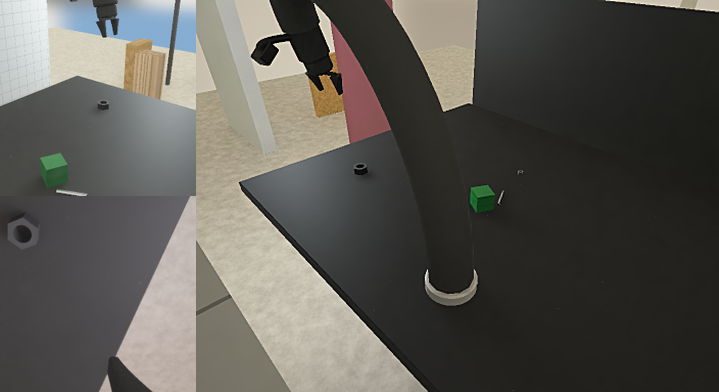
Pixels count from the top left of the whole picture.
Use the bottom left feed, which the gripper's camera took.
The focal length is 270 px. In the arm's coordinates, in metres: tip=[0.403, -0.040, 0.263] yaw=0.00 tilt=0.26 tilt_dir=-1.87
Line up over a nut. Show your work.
Nut: at (19, 238)
Going straight down, the gripper lands at: (70, 221)
Gap right in the image ≈ -0.057 m
Gap up in the image ≈ -0.019 m
Image right, in the arm's axes = (cos(yaw), sin(yaw)) = (cos(0.00), sin(0.00)) = (1.000, 0.000)
Image up, in the arm's axes = (-sin(yaw), cos(yaw)) = (0.000, 1.000)
Move = gap right * image right + gap up * image up = -0.057 * (1.000, 0.000) + (-0.019) * (0.000, 1.000) = (-0.057, -0.019) m
New position = tip + move = (0.403, -0.040) + (-0.057, -0.019) = (0.346, -0.059) m
Length of the move = sqrt((-0.057)^2 + (-0.019)^2) = 0.060 m
Already lined up (within 0.02 m)? 0.060 >= 0.02, so no
